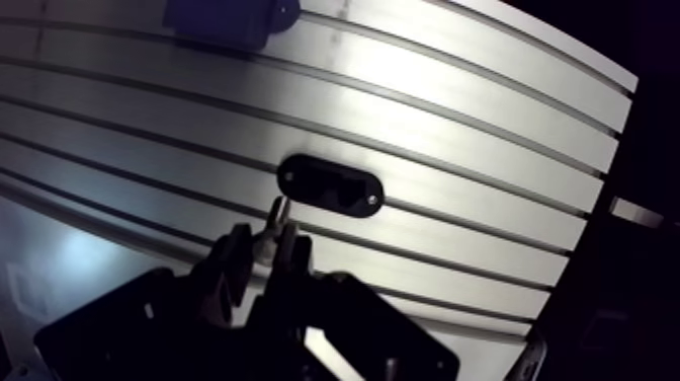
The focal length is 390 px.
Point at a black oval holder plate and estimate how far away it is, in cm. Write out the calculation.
Location: (324, 184)
Opposite edges: (277, 171), (383, 201)
Size in the image = sqrt((383 - 277)**2 + (201 - 171)**2) = 110 px
True size ~ 10.5 cm
Distance from the camera = focal length * true size / size in the image = 390 * 10.5 / 110 = 37.2 cm
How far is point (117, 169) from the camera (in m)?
0.383
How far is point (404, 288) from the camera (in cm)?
41.5
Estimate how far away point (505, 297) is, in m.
0.417
